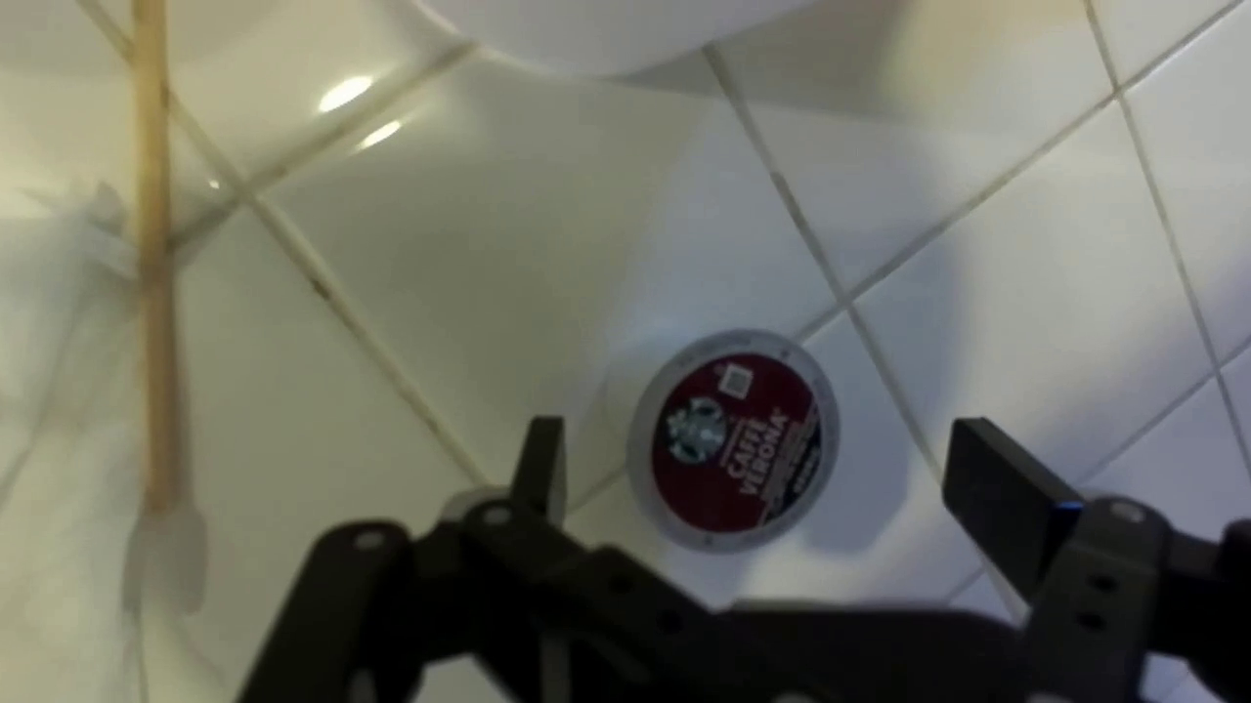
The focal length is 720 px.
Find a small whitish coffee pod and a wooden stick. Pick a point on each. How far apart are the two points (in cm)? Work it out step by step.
Small whitish coffee pod: pixel (734, 442), depth ≈ 15.6 cm
Wooden stick: pixel (155, 254), depth ≈ 15.5 cm
Offset across the image ≈ 13.1 cm
Depth offset = 15.6 − 15.5 = 0.1 cm
Straight-line distance = √(offset across the image² + depth offset²) = √(13.1² + 0.1²) = 13.1 cm
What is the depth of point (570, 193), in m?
0.179
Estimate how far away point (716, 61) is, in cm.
18.2
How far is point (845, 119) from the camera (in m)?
0.196
